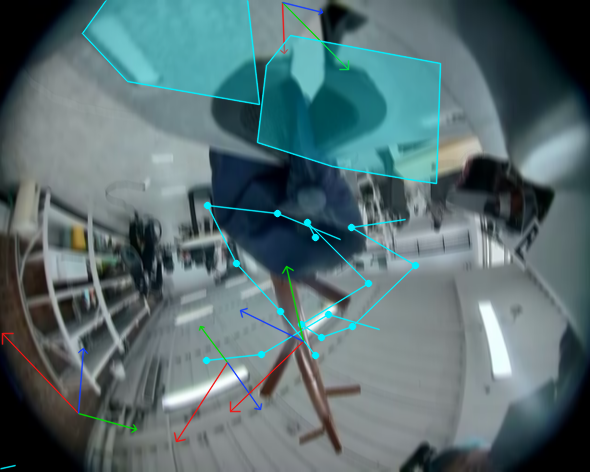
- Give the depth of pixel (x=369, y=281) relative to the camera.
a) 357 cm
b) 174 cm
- a
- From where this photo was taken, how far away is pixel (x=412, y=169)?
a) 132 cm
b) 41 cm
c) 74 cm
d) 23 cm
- c
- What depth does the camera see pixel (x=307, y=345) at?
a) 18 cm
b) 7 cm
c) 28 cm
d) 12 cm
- a
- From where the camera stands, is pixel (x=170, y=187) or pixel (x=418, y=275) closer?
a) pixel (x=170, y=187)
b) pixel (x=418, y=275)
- a
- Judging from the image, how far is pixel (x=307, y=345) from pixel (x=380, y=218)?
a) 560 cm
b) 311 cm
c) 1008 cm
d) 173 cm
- b
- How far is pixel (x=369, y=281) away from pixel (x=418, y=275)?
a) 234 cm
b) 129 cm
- b
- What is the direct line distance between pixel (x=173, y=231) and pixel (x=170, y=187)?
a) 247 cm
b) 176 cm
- a
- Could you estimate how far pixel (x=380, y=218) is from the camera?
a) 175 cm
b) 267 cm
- b
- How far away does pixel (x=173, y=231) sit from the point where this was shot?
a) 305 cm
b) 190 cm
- a
